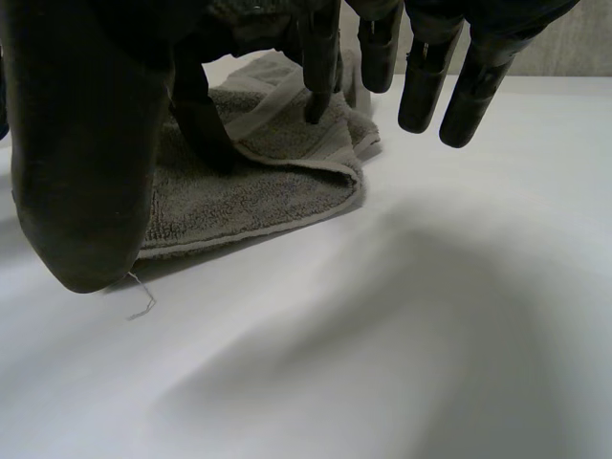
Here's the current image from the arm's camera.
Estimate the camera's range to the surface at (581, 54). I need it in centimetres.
roughly 55.7 centimetres
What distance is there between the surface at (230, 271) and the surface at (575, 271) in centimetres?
roughly 16.7 centimetres
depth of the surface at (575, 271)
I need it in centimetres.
roughly 17.2 centimetres
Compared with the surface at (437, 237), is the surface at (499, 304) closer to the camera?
yes
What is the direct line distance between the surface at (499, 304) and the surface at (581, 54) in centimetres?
roughly 59.3 centimetres
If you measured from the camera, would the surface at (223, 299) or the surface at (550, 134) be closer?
the surface at (223, 299)
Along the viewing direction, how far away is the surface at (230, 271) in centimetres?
roughly 20.2 centimetres
